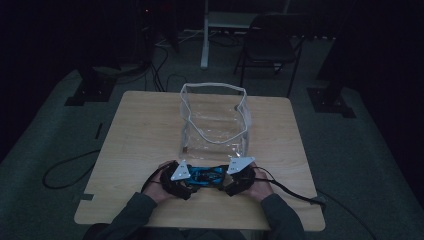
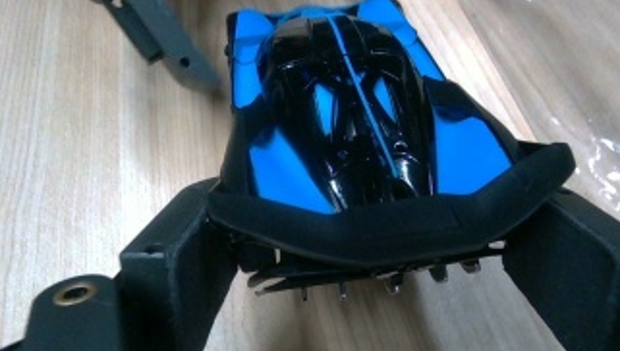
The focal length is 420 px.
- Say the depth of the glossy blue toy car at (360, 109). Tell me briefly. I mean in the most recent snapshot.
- It's about 8.2 centimetres away.
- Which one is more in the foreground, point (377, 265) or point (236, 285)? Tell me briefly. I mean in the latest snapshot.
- Point (377, 265) is closer.
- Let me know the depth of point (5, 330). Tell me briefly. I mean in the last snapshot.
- 12.5 centimetres.
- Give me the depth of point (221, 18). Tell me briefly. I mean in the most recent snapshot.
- About 20.3 centimetres.
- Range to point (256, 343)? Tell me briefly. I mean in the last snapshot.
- I'd say 12.3 centimetres.
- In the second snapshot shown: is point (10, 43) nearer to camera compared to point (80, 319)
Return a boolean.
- False
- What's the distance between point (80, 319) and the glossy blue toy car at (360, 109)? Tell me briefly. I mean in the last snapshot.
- 5.8 centimetres or so.
